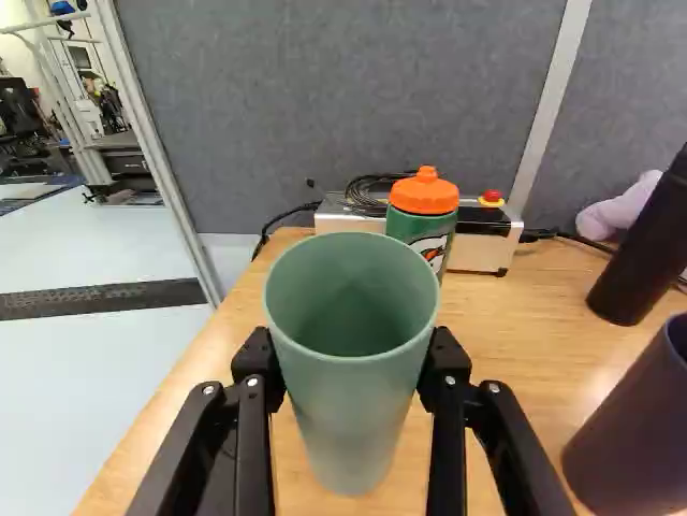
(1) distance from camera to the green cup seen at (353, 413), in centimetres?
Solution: 11.0 cm
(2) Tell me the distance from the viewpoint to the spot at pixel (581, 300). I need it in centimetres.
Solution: 40.6 cm
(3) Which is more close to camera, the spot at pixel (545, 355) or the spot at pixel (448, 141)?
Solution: the spot at pixel (545, 355)
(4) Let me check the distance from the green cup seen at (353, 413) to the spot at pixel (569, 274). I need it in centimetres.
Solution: 53.2 cm
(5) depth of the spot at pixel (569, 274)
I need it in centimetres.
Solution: 46.2 cm
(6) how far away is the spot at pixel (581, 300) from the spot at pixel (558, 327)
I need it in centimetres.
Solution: 9.2 cm
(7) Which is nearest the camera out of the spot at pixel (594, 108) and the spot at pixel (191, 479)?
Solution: the spot at pixel (191, 479)
